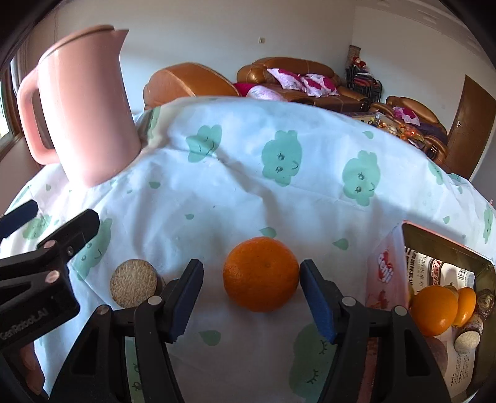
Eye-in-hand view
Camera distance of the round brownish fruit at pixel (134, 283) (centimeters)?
9.3
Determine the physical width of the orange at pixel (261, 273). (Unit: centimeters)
4.4
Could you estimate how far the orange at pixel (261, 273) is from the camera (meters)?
0.099
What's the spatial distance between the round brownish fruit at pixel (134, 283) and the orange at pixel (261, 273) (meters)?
0.076
